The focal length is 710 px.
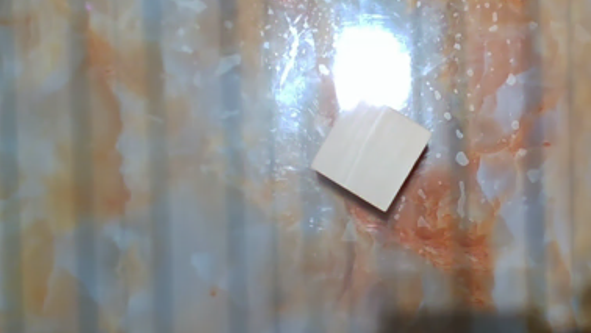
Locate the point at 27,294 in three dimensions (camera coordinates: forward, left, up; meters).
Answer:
(0.447, 0.161, -0.078)

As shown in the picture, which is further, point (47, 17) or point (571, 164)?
point (47, 17)

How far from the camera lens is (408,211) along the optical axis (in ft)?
1.386

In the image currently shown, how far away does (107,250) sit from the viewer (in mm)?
442

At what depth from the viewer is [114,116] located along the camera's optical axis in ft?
1.454

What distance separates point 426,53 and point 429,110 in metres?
0.034

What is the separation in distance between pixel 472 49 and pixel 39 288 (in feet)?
0.980

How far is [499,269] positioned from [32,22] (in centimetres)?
31.8

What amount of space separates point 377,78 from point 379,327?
151mm

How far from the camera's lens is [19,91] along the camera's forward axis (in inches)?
17.70

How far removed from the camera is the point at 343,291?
0.425 meters

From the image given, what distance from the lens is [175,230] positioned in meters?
0.438

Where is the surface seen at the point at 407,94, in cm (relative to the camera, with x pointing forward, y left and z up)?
(42.4, -6.7, 4.4)

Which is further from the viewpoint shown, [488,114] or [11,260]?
[11,260]

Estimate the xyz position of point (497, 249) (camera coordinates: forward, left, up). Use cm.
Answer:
(41.6, -12.2, -5.0)

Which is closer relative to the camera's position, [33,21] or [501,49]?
[501,49]

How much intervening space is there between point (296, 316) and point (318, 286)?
22 mm

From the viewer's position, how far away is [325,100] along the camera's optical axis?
1.407 feet

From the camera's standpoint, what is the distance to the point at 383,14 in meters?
0.426

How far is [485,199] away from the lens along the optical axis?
16.43 inches

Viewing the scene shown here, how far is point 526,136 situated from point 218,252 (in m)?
0.199
